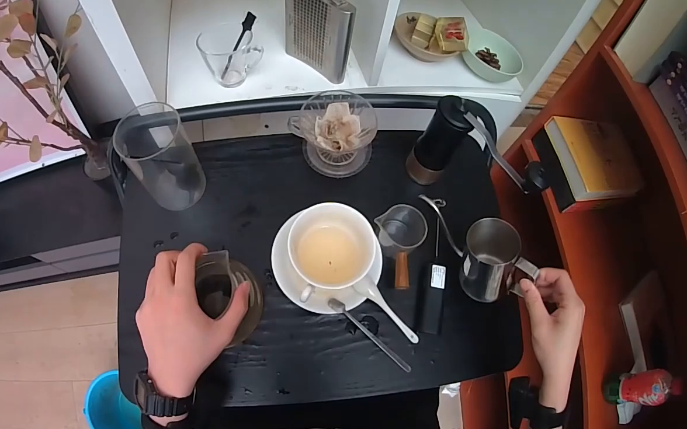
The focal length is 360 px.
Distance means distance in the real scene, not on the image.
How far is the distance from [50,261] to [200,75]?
86.5 cm

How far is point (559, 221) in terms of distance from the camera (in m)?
0.65

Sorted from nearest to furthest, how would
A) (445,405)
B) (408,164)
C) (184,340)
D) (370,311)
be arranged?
1. (184,340)
2. (370,311)
3. (408,164)
4. (445,405)

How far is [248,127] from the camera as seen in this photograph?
0.93m

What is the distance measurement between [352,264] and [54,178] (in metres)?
0.92

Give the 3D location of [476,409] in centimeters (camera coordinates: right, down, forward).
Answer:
(50.3, 65.2, 106.8)

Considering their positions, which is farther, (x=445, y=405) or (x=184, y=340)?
(x=445, y=405)

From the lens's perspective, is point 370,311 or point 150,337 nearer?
point 150,337

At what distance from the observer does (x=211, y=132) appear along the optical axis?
0.90 m

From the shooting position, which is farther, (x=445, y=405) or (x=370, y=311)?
(x=445, y=405)

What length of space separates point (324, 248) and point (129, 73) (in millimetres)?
362

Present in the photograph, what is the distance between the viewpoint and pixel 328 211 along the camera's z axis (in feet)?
1.41

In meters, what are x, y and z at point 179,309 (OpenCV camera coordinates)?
(-0.151, 0.088, 0.300)

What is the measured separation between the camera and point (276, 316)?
448 mm

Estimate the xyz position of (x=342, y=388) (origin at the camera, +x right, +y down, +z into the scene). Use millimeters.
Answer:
(6, 222, 426)

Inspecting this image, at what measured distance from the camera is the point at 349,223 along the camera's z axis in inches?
16.91

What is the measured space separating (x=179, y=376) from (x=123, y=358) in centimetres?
17.8

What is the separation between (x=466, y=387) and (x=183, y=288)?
111.4cm

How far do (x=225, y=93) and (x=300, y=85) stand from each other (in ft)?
0.41

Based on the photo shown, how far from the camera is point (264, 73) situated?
572 millimetres

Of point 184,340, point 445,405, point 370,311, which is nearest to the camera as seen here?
point 184,340

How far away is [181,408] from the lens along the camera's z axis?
0.932 ft

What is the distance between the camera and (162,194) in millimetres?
487
